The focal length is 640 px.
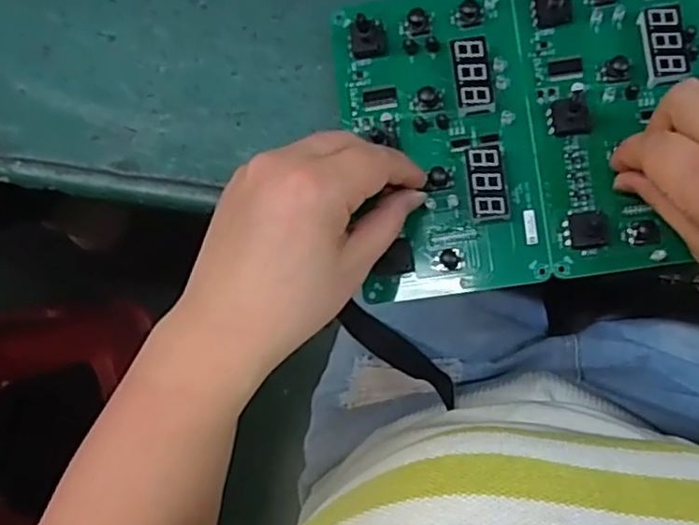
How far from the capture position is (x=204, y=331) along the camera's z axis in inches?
10.80

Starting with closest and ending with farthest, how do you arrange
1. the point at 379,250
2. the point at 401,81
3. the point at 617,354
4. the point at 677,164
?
the point at 677,164
the point at 379,250
the point at 401,81
the point at 617,354

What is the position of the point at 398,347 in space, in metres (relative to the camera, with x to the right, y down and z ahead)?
(0.039, 0.066, 0.484)

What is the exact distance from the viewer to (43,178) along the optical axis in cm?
40.8

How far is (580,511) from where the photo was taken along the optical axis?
0.686 feet

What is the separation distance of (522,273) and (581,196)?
5.1cm

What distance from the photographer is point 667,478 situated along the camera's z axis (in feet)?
0.721

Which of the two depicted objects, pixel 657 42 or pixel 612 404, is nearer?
pixel 657 42

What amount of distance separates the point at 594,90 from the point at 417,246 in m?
0.127

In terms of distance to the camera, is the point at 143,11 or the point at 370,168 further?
the point at 143,11

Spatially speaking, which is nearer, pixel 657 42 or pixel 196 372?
pixel 196 372

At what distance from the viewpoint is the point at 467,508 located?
0.700 ft

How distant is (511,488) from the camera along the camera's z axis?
0.218 metres

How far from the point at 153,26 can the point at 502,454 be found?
0.316 m

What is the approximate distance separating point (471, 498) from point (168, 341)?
146mm

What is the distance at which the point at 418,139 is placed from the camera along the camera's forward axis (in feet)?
1.148

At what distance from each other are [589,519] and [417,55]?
10.10 inches

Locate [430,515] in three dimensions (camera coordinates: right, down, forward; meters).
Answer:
(0.029, 0.088, 0.214)

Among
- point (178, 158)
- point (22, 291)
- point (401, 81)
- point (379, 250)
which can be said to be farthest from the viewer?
point (22, 291)

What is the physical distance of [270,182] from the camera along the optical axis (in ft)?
0.885

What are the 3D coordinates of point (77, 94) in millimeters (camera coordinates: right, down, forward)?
(-155, -96, 407)

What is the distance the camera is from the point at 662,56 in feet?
1.040

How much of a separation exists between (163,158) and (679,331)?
0.433 meters
